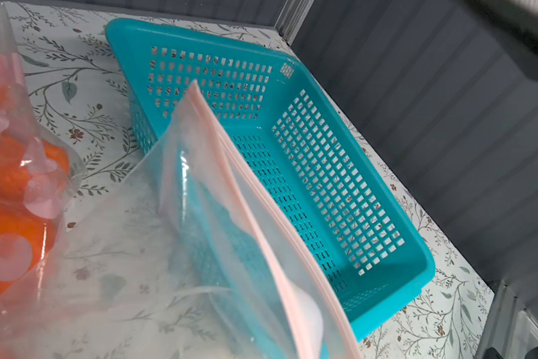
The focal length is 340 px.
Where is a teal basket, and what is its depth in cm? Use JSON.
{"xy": [282, 123], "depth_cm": 50.8}
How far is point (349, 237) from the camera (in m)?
0.463
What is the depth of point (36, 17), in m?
0.403
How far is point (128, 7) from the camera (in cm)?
53.5
